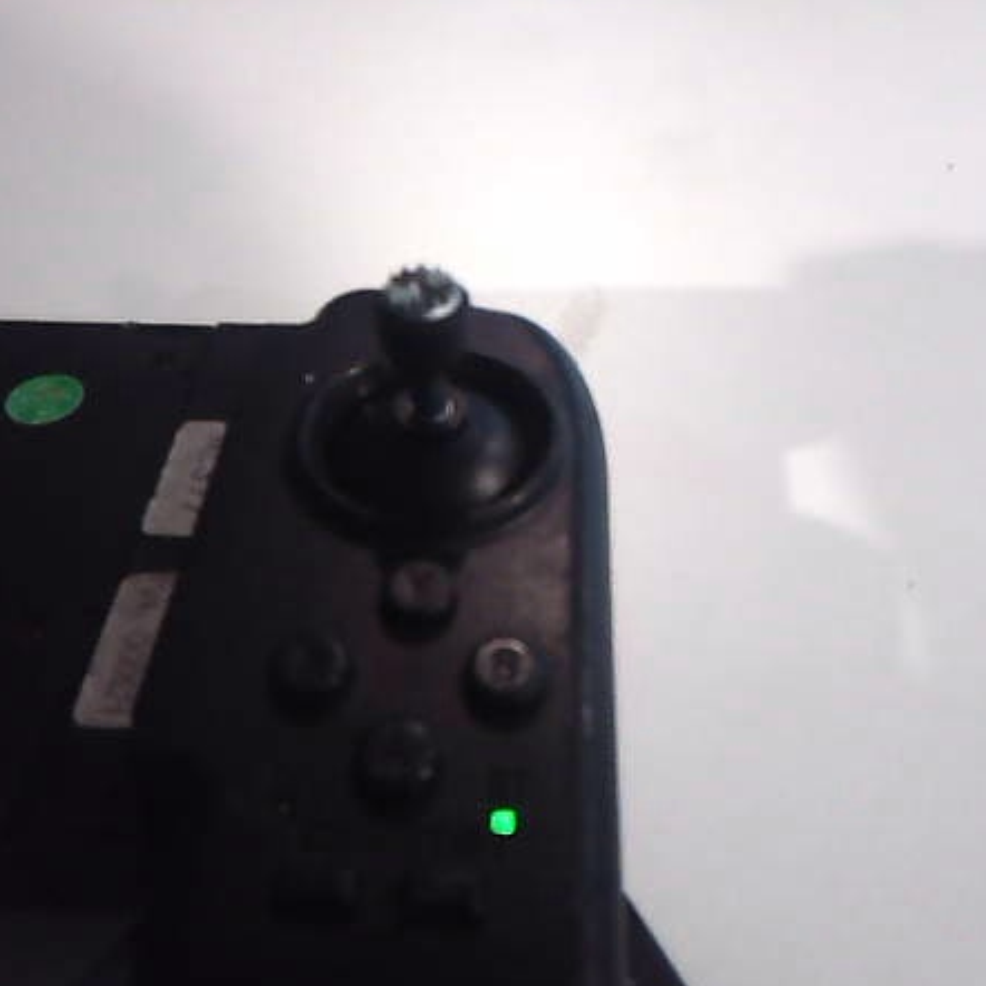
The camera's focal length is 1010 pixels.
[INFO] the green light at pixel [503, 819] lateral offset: Right: 1.0 cm.
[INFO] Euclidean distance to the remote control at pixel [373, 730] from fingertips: 1.9 cm.
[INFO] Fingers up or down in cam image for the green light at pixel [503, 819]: Up.
